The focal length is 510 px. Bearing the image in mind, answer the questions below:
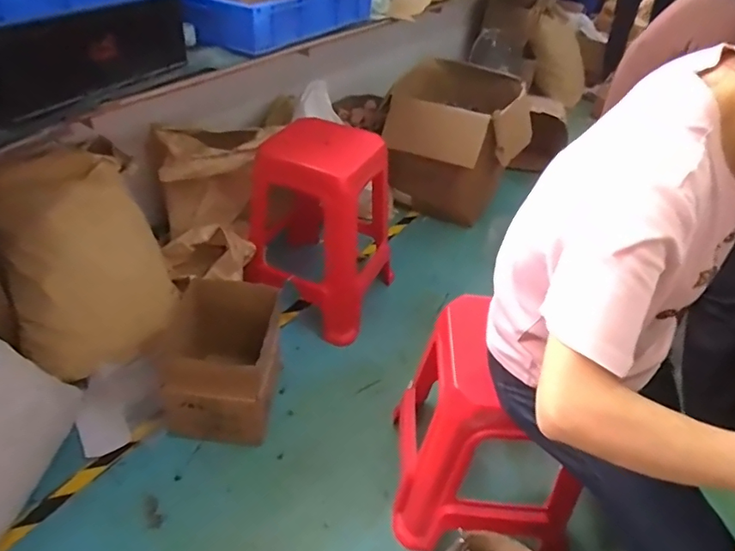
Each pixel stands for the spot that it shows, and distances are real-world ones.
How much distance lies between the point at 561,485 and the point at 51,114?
1276 millimetres

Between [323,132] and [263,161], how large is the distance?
0.194 metres

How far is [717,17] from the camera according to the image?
3.443ft

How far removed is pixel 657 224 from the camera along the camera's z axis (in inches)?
18.56

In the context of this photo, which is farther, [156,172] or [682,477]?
[156,172]

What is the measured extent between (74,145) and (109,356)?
0.667 metres

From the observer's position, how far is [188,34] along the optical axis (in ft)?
4.384

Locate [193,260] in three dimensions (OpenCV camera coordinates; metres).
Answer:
(-0.558, -0.048, 1.630)

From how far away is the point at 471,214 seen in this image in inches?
77.24

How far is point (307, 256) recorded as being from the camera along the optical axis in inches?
80.33

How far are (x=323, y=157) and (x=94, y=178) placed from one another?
63.6cm

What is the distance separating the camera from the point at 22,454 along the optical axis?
1001mm

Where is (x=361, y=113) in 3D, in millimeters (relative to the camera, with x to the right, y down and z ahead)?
(-29, -759, 2371)

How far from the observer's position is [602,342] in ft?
1.531

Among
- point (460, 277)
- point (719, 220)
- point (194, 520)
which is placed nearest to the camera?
point (719, 220)

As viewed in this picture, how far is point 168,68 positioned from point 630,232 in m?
1.194

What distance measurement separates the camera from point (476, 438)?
909 mm

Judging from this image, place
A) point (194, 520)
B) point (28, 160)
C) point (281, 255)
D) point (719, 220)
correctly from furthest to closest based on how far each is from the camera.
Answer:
point (281, 255) > point (28, 160) > point (194, 520) > point (719, 220)

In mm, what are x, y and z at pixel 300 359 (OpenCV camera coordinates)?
(-204, 254, 1535)

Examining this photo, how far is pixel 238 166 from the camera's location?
1.611m

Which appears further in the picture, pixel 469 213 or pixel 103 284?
pixel 469 213

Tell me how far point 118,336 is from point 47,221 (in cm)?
41.3

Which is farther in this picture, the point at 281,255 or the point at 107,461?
the point at 281,255
